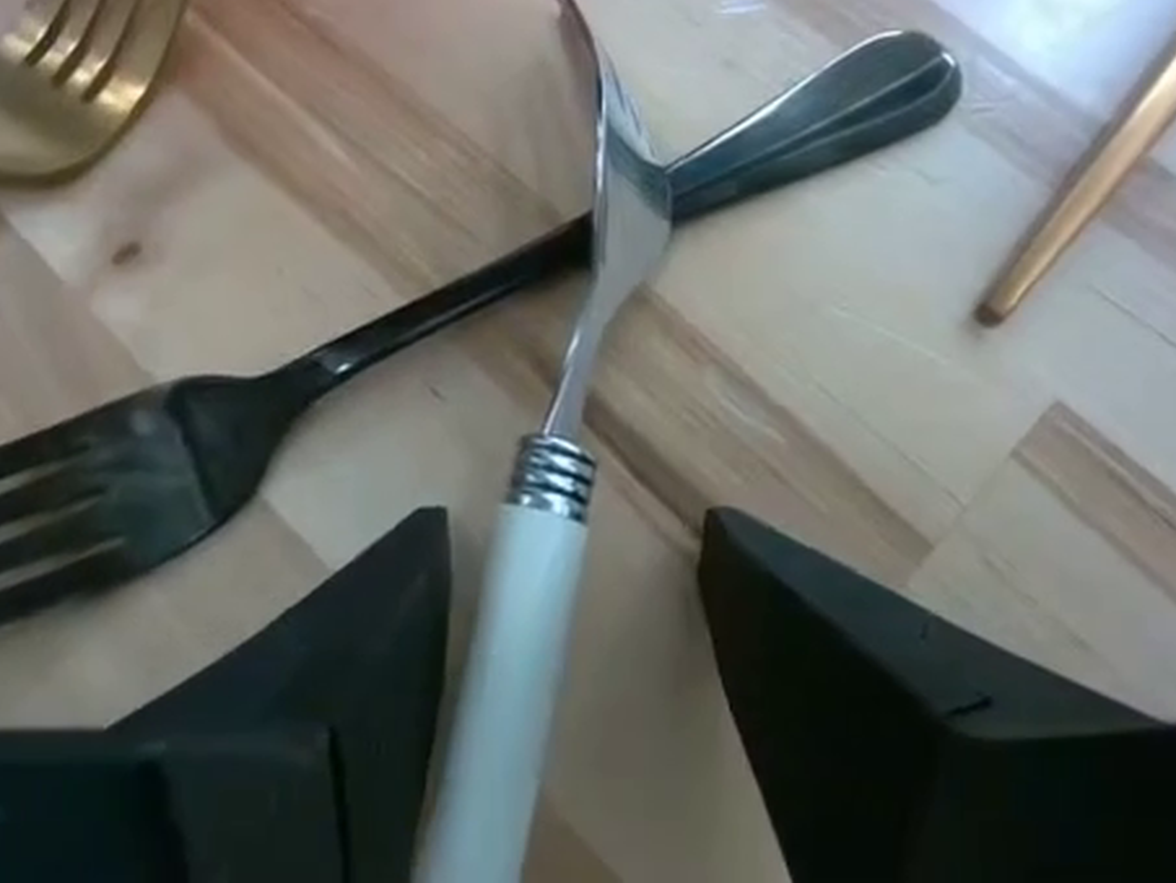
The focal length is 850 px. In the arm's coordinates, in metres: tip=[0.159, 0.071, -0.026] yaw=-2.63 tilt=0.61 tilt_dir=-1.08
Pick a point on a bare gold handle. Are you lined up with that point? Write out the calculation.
Bare gold handle: at (1143, 118)
Going straight down, the gripper lands at: (594, 555)
Error right in the image ≈ 0.083 m
Error up in the image ≈ 0.065 m
Image right, in the arm's axes = (cos(yaw), sin(yaw)) = (cos(-2.63), sin(-2.63)) = (-0.872, -0.490)
Image up, in the arm's axes = (-sin(yaw), cos(yaw)) = (0.490, -0.872)
Move = error right * image right + error up * image up = 0.083 * (-0.872, -0.490) + 0.065 * (0.490, -0.872) = (-0.041, -0.097) m
Goal = tip + move = (0.159, 0.071) + (-0.041, -0.097) = (0.118, -0.026) m
Distance to move = sqrt((-0.041)^2 + (-0.097)^2) = 0.105 m
Lined up (within 0.02 m)? 0.105 >= 0.02, so no
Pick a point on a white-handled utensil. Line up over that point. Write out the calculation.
White-handled utensil: at (525, 598)
Going straight down, the gripper lands at: (594, 555)
Error right in the image ≈ -0.010 m
Error up in the image ≈ -0.006 m
Image right, in the arm's axes = (cos(yaw), sin(yaw)) = (cos(-2.63), sin(-2.63)) = (-0.872, -0.490)
Image up, in the arm's axes = (-sin(yaw), cos(yaw)) = (0.490, -0.872)
Move = error right * image right + error up * image up = -0.010 * (-0.872, -0.490) + (-0.006) * (0.490, -0.872) = (0.006, 0.010) m
Goal = tip + move = (0.159, 0.071) + (0.006, 0.010) = (0.165, 0.081) m
Distance to move = sqrt(0.006^2 + 0.010^2) = 0.012 m
Already lined up (within 0.02 m)? 0.012 < 0.02, so yes
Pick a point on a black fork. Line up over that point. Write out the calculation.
Black fork: at (79, 507)
Going straight down, the gripper lands at: (594, 555)
Error right in the image ≈ -0.071 m
Error up in the image ≈ 0.007 m
Image right, in the arm's axes = (cos(yaw), sin(yaw)) = (cos(-2.63), sin(-2.63)) = (-0.872, -0.490)
Image up, in the arm's axes = (-sin(yaw), cos(yaw)) = (0.490, -0.872)
Move = error right * image right + error up * image up = -0.071 * (-0.872, -0.490) + 0.007 * (0.490, -0.872) = (0.065, 0.029) m
Goal = tip + move = (0.159, 0.071) + (0.065, 0.029) = (0.224, 0.100) m
Distance to move = sqrt(0.065^2 + 0.029^2) = 0.071 m
Already lined up (within 0.02 m)? 0.071 >= 0.02, so no
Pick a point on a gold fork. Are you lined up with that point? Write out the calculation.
Gold fork: at (27, 92)
Going straight down, the gripper lands at: (594, 555)
Error right in the image ≈ -0.090 m
Error up in the image ≈ 0.073 m
Image right, in the arm's axes = (cos(yaw), sin(yaw)) = (cos(-2.63), sin(-2.63)) = (-0.872, -0.490)
Image up, in the arm's axes = (-sin(yaw), cos(yaw)) = (0.490, -0.872)
Move = error right * image right + error up * image up = -0.090 * (-0.872, -0.490) + 0.073 * (0.490, -0.872) = (0.114, -0.020) m
Goal = tip + move = (0.159, 0.071) + (0.114, -0.020) = (0.273, 0.051) m
Distance to move = sqrt(0.114^2 + (-0.020)^2) = 0.116 m
Lined up (within 0.02 m)? 0.116 >= 0.02, so no
